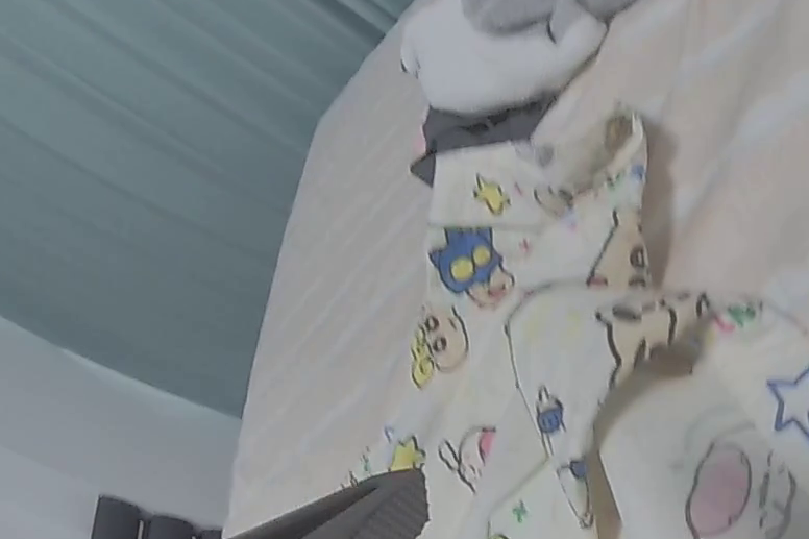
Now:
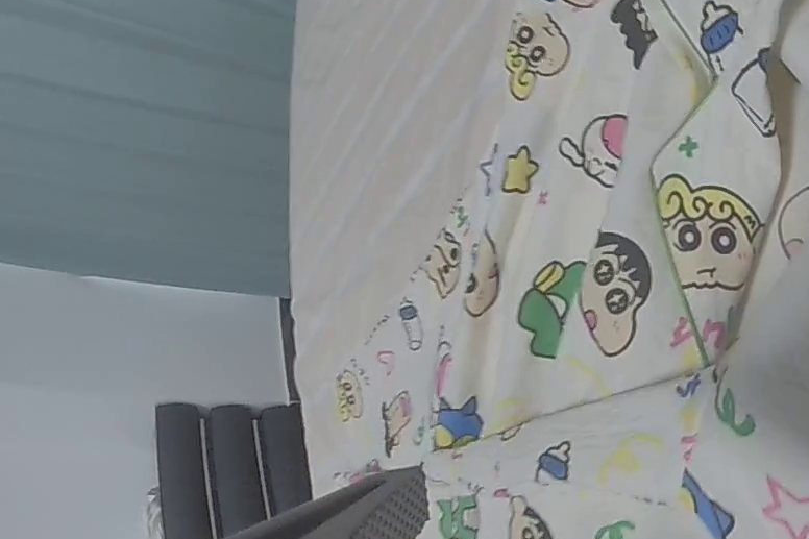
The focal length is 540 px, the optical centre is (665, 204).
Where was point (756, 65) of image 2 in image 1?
[569, 469]
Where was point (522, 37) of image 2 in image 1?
[429, 325]
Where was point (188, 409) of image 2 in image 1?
[130, 509]
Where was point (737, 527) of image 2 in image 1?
out of view
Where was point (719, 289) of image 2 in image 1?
out of view
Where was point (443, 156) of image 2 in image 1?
[367, 392]
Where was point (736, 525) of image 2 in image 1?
out of view
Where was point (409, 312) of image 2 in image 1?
hidden
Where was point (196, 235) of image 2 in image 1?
[174, 339]
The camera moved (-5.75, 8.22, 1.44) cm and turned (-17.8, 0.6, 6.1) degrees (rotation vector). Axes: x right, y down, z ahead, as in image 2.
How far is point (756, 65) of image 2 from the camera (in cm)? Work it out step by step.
Same point in image 1: (569, 469)
Lens distortion: too large to triangulate
Depth by eye ≈ 17.6 cm
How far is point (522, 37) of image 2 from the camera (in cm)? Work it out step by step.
Same point in image 1: (429, 325)
Lens distortion: too large to triangulate
Depth by eye ≈ 28.0 cm
